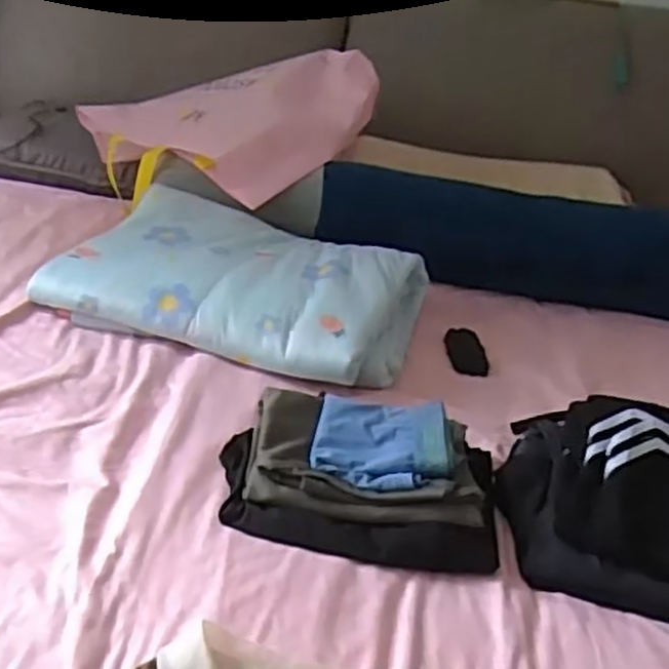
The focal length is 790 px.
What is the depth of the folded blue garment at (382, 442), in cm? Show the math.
Edges: (311, 441), (456, 452)
Real span ≈ 15.6 cm
Span in the image = √((456 - 311)² + (452 - 441)²) = 145 px
Distance from the camera = focal length · real span / span in the image = 790 · 15.6 / 145 = 85.0 cm
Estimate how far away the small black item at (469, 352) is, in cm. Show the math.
Edges: (457, 328), (474, 376)
Real span ≈ 7.8 cm
Span in the image = √((474 - 457)² + (376 - 328)²) = 51 px
Distance from the camera = focal length · real span / span in the image = 790 · 7.8 / 51 = 120.8 cm
